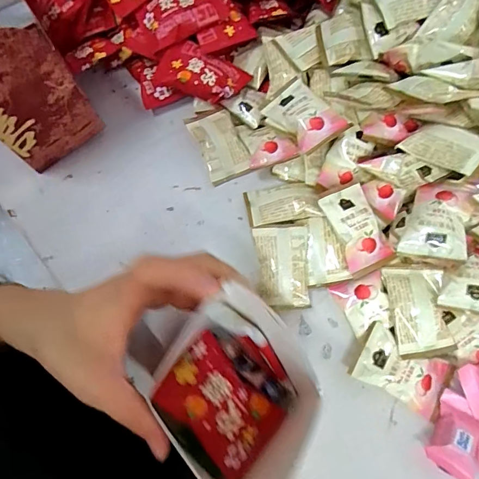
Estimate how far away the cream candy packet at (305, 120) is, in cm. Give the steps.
Edges: (277, 92), (330, 139)
Actual size ≈ 5.8 cm
Apparent size = √((330 - 277)² + (139 - 92)²) = 71 px
Focal length ≈ 400 px
Distance from the camera = focal length × actual size / apparent size = 400 × 5.8 / 71 = 32.7 cm
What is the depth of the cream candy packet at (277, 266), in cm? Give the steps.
Edges: (281, 225), (281, 308)
Actual size ≈ 6.7 cm
Apparent size = 308 - 225 = 83 px
Distance from the camera = focal length × actual size / apparent size = 400 × 6.7 / 83 = 32.3 cm
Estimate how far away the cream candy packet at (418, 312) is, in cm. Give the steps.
Edges: (410, 268), (428, 356)
Actual size ≈ 6.6 cm
Apparent size = √((428 - 410)² + (356 - 268)²) = 90 px
Distance from the camera = focal length × actual size / apparent size = 400 × 6.6 / 90 = 29.3 cm
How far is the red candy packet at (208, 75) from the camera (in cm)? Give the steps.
Edges: (159, 59), (245, 86)
Actual size ≈ 8.5 cm
Apparent size = √((245 - 159)² + (86 - 59)²) = 90 px
Distance from the camera = focal length × actual size / apparent size = 400 × 8.5 / 90 = 37.8 cm
